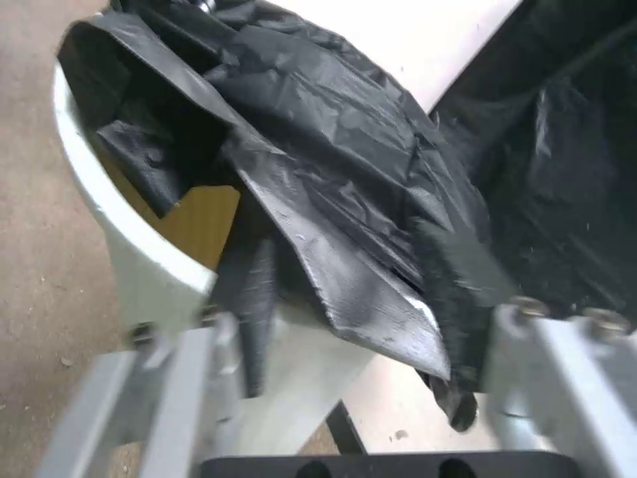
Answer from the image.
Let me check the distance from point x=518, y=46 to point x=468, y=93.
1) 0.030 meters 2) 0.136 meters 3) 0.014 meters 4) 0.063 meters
4

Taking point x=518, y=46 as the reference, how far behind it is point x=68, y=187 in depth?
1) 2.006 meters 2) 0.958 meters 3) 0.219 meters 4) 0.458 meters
3

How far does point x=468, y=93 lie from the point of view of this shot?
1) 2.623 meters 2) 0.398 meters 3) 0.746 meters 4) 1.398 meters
2

